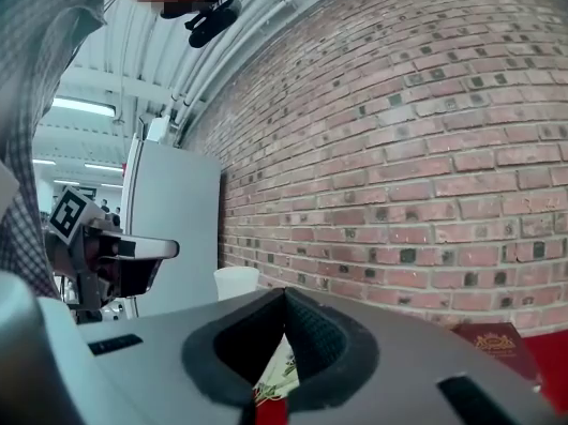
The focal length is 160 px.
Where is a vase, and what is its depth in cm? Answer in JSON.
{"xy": [237, 282], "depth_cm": 23.9}
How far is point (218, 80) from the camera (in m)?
1.41
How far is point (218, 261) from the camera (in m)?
1.09
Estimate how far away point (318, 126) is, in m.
0.58
